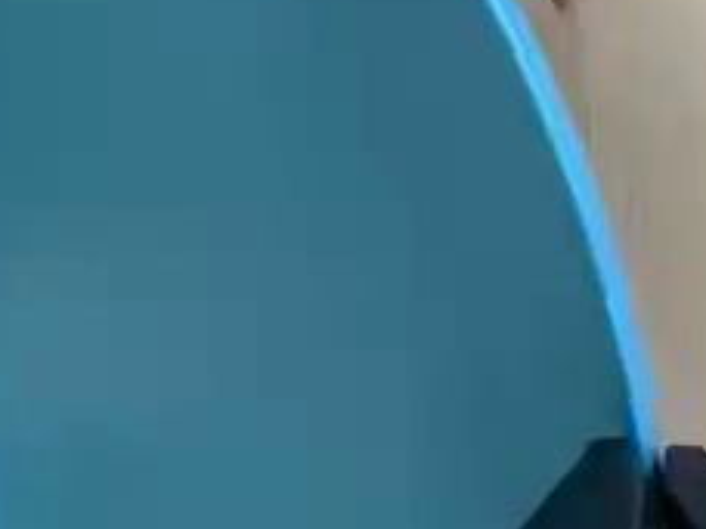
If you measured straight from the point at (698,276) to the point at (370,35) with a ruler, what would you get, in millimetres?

My estimate is 86 mm.

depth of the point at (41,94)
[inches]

Its depth is about 6.6 in.

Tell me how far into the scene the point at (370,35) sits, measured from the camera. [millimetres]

120 mm.

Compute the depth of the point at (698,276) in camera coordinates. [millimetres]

The point at (698,276) sits about 174 mm away.

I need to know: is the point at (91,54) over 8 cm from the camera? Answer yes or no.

yes

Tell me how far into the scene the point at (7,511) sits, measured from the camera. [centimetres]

Looks like 20.2 cm.

